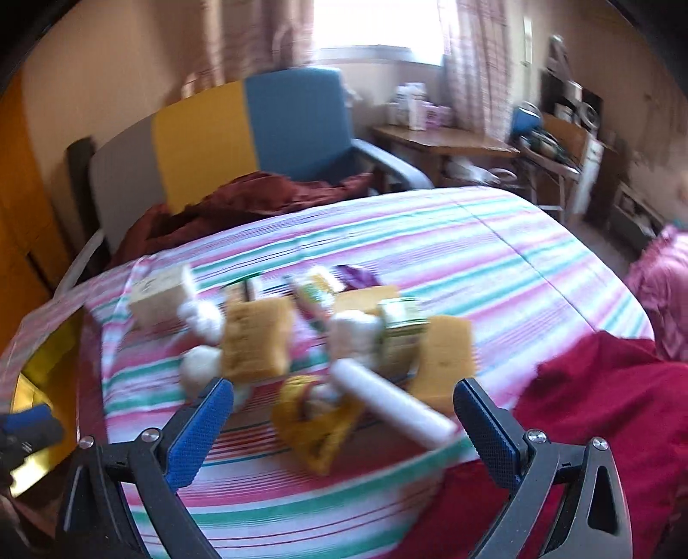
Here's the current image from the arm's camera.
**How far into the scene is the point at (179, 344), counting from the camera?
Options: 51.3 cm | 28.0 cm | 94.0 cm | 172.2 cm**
28.0 cm

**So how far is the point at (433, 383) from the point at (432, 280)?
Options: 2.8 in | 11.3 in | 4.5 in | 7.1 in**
7.1 in

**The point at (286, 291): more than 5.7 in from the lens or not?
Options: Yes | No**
Yes

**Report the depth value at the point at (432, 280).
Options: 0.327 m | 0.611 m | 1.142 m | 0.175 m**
0.327 m

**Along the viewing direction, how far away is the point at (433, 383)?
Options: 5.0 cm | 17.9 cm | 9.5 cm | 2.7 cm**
17.9 cm

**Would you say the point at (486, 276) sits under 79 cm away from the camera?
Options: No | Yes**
Yes

